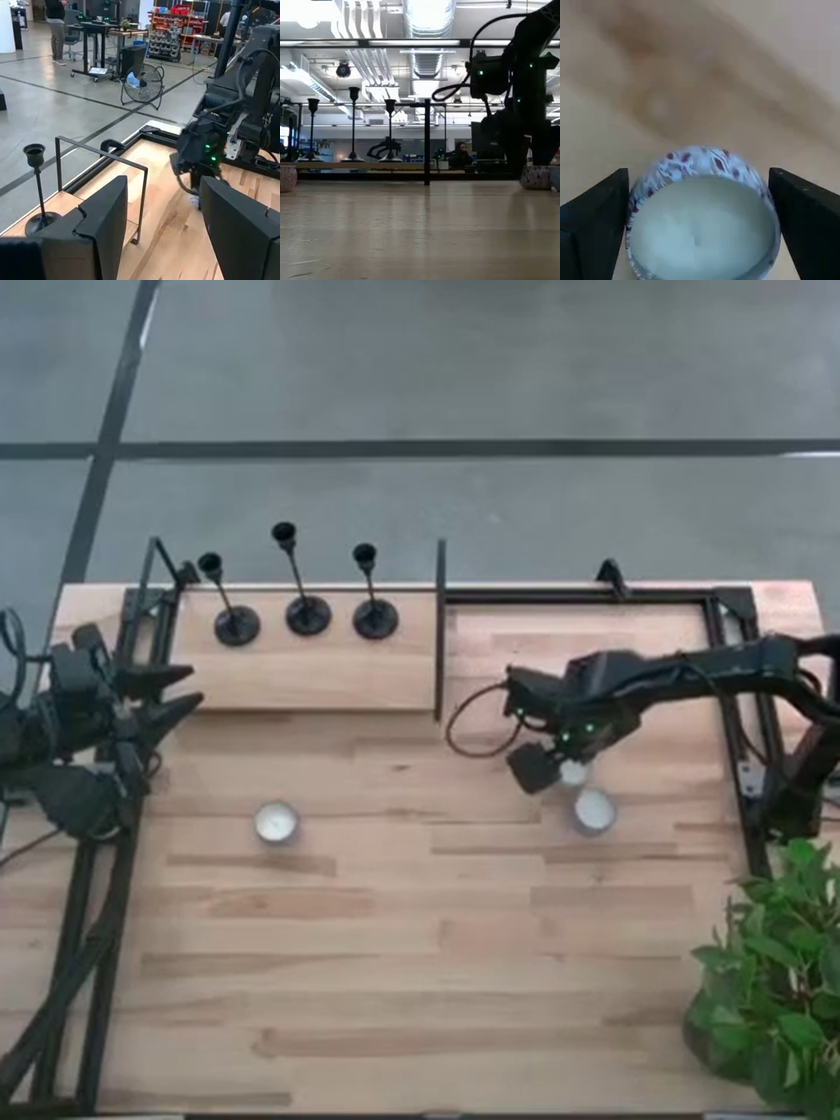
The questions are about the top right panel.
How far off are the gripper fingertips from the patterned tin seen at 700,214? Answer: around 1.6 centimetres
